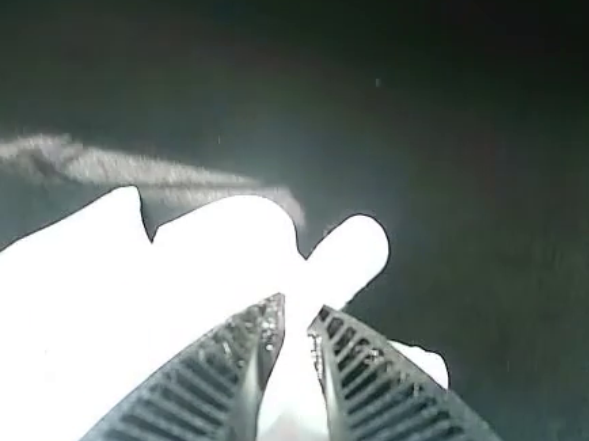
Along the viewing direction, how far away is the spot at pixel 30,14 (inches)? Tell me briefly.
From the viewpoint of this photo, the spot at pixel 30,14 is 14.1 in away.
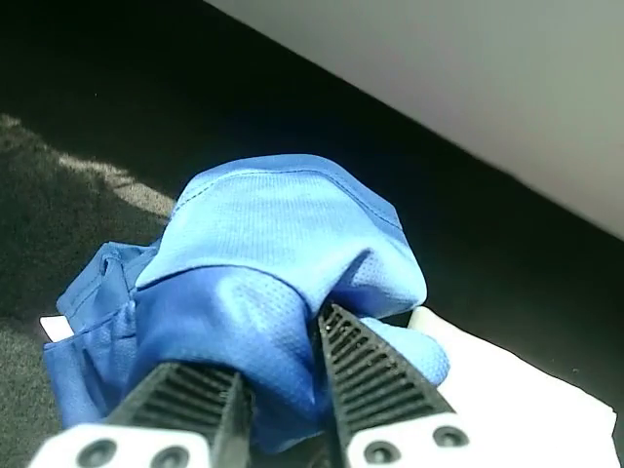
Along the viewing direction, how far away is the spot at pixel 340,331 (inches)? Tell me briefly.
From the viewpoint of this photo, the spot at pixel 340,331 is 4.3 in away.
